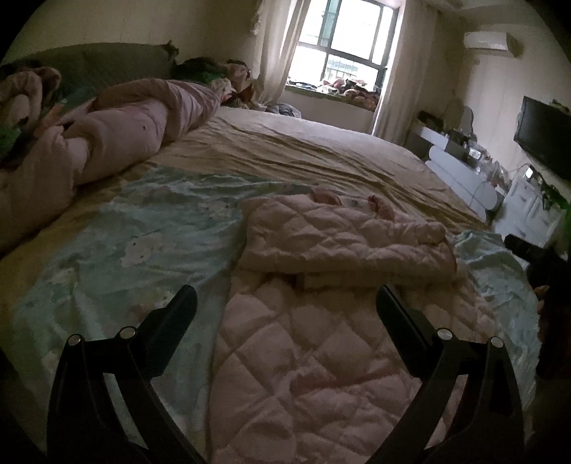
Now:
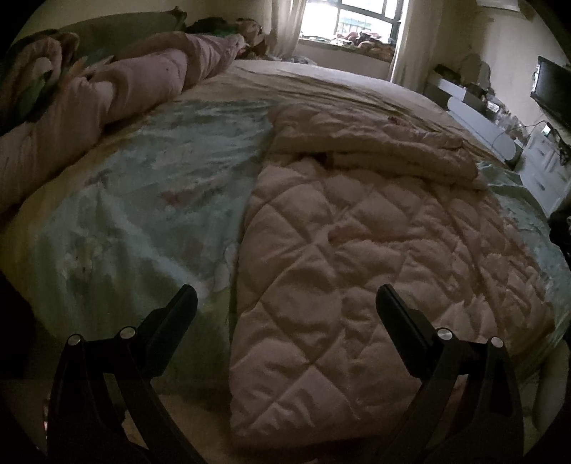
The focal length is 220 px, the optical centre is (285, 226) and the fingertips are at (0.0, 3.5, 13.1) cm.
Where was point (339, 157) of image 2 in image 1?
[310, 280]
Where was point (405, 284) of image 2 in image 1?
[355, 427]
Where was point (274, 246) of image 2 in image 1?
[240, 401]
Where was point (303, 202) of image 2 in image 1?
[268, 353]
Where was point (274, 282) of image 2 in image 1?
[240, 431]
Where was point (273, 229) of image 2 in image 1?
[239, 384]
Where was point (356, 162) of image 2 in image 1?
[328, 283]
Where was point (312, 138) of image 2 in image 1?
[282, 259]
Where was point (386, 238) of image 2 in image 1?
[346, 382]
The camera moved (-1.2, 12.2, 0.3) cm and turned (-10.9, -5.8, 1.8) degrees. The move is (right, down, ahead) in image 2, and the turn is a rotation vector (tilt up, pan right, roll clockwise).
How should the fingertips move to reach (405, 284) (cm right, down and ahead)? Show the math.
Same point in image 1: (355, 427)
Lens distortion: too large to triangulate
Depth by eye ≈ 16.5 cm
Right of the camera ≈ 10.4 cm
Down from the camera ≈ 5.0 cm
From the fingertips = (right, down, depth) - fingertips = (10.4, 5.0, 16.5) - (0.0, 3.5, 13.1) = (10.4, 1.5, 3.4) cm
Would the fingertips close on that exact spot? no
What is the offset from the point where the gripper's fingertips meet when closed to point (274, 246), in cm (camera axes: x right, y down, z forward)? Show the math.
Same point in image 1: (240, 401)
Lens distortion: too large to triangulate
Depth by eye ≈ 18.9 cm
Right of the camera = (x - centre x) * depth / focal length = (274 - 285) * 18.9 / 220 = -0.9 cm
Down from the camera = (y - centre y) * depth / focal length = (246 - 226) * 18.9 / 220 = 1.7 cm
From the fingertips = (right, down, depth) - fingertips = (-0.9, 1.7, 18.9) - (0.0, 3.5, 13.1) = (-0.9, -1.8, 5.8) cm
Would the fingertips close on that exact spot? no
